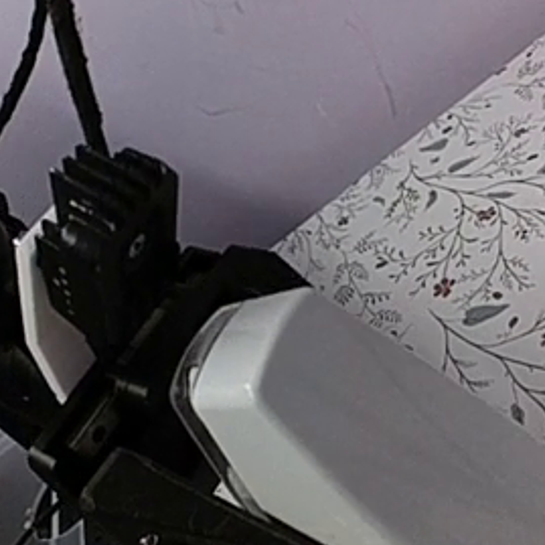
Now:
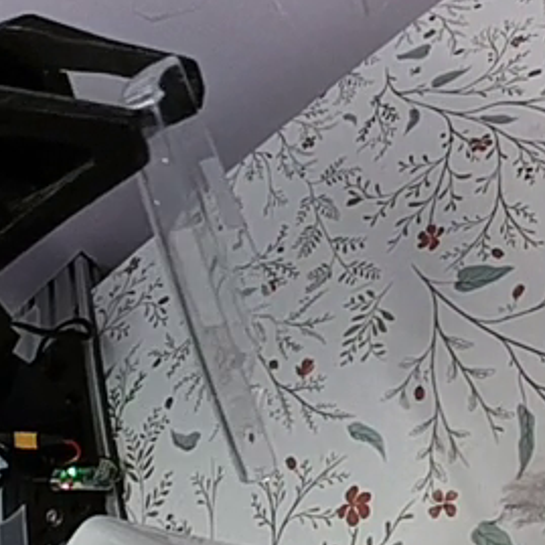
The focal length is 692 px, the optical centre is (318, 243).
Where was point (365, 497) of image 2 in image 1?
hidden
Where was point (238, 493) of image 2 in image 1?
hidden
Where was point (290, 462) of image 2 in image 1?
hidden
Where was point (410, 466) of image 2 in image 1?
hidden
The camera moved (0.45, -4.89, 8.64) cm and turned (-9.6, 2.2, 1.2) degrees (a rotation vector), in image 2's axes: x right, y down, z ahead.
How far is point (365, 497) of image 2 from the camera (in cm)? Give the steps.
In image 1: hidden, so can't triangulate
Depth by eye ≈ 31.3 cm
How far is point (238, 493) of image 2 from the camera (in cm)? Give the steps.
In image 1: hidden, so can't triangulate
Depth by eye ≈ 35.8 cm
